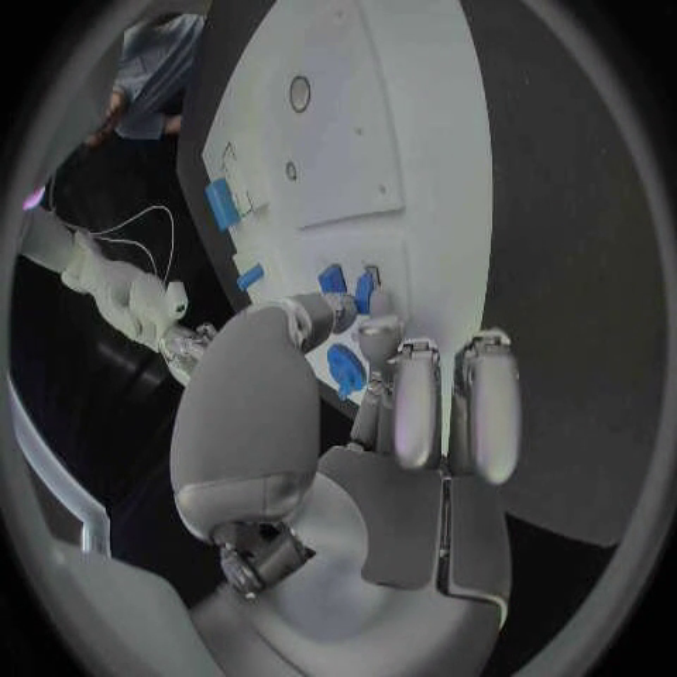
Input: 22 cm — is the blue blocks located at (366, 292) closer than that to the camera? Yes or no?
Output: yes
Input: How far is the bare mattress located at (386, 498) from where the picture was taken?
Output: not in view
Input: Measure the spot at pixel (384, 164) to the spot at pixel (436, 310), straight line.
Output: approximately 8.3 cm
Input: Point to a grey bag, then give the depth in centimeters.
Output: not in this picture
